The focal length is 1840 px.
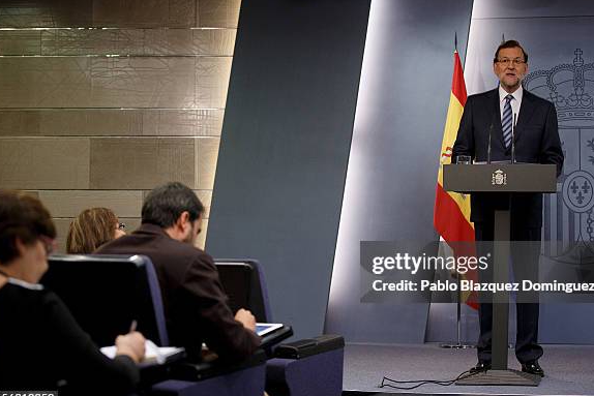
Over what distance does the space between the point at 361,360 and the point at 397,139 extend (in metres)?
2.60

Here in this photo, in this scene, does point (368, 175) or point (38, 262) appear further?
point (368, 175)

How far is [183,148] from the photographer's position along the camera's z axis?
14754 mm

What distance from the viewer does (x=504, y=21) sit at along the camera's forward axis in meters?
14.4

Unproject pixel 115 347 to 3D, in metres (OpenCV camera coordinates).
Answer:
(-0.51, 0.42, 5.16)

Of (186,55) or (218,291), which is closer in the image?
(218,291)

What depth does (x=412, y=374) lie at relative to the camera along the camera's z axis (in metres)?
10.8

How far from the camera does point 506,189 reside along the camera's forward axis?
29.4ft

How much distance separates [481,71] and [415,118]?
2.09ft

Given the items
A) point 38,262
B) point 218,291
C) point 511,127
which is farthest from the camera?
point 511,127

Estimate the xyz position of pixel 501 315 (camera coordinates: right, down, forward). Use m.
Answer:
(1.06, 0.61, 9.49)

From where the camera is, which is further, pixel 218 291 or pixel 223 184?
pixel 223 184

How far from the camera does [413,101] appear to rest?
14311mm

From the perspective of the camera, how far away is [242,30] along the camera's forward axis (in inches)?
578

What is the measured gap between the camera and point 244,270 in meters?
7.42

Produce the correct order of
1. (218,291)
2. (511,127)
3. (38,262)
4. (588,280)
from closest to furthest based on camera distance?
(38,262) → (218,291) → (511,127) → (588,280)

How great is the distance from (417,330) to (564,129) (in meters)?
1.91

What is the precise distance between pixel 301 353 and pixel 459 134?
323 cm

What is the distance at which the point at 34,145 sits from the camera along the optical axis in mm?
15071

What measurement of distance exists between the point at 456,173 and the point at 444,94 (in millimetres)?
5228

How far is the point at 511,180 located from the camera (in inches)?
355

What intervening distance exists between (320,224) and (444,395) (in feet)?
16.0

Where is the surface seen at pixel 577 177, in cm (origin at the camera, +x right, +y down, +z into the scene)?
(215, -16, 1402)
